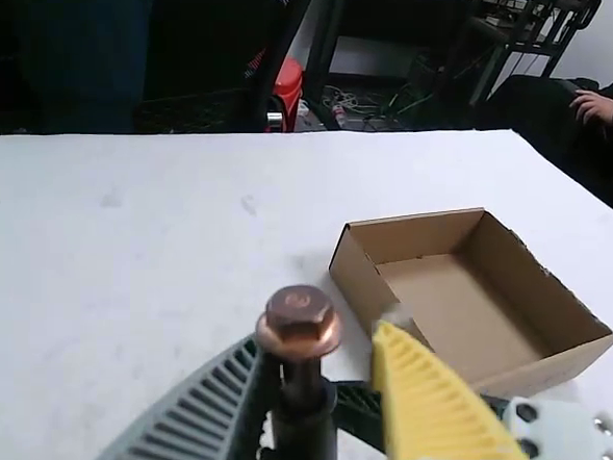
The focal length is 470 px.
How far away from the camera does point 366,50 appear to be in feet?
8.31

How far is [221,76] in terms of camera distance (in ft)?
2.65

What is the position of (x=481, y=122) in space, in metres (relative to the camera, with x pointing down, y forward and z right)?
(-0.471, 2.060, 0.765)

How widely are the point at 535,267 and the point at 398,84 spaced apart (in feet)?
7.98

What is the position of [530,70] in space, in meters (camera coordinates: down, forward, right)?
(-0.752, 2.221, 1.054)

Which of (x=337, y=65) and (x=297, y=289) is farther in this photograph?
(x=337, y=65)

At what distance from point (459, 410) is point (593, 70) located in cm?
272.2

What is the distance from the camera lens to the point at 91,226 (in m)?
0.39

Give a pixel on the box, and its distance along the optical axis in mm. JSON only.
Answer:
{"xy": [361, 267], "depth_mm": 367}

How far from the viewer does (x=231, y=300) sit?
1.201 ft

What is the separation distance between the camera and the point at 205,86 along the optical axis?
0.81m

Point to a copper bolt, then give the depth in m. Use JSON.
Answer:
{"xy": [298, 322], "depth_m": 0.110}

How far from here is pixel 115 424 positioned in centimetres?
27.6

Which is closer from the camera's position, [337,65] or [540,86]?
[540,86]

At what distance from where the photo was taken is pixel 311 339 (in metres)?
0.11

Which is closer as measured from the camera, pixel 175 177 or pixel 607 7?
pixel 175 177

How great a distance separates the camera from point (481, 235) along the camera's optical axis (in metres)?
0.47

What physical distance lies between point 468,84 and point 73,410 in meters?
2.16

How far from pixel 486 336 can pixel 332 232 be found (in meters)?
0.17
